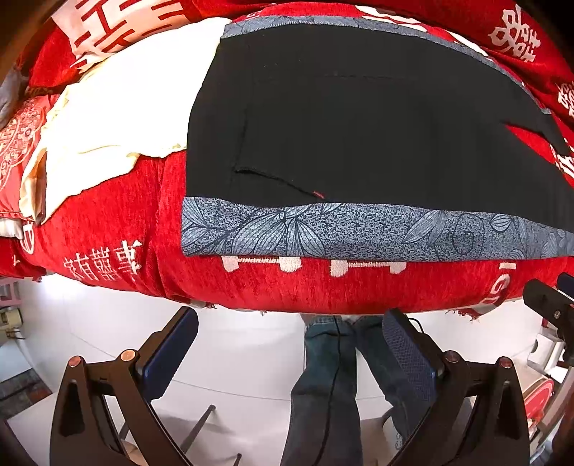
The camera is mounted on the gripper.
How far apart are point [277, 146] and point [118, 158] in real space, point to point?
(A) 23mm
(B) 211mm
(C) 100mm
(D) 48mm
B

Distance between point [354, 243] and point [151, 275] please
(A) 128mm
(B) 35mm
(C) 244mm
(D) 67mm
C

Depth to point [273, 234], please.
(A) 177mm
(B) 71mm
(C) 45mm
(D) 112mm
A

